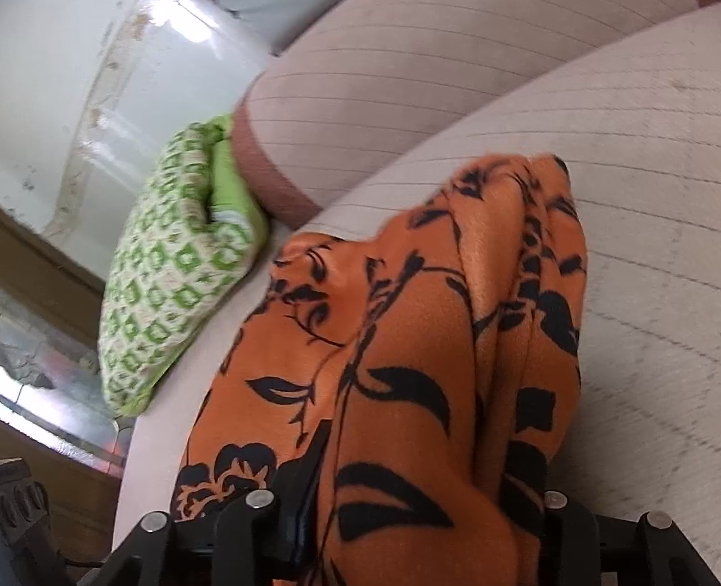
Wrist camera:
How far back from the lens is the surface at <668, 207> (centimeters)? Number only. 14.0
Find the distance between the surface at <220, 445> and the camera. Measure in centimeters. Number only. 15.9
Which one is farther, camera-wise: the surface at <332, 292> or the surface at <314, 410>? surface at <332, 292>
Could you check which is nearer to the camera, the surface at <621, 489> or the surface at <644, 175>? surface at <621, 489>
Range to the surface at <326, 210> (centimeters)? Number only. 49.1
I need the actual distance from the surface at <332, 292> to the surface at <326, 210>, not the on-screen one. Measure in centimeters. Number only. 28.4
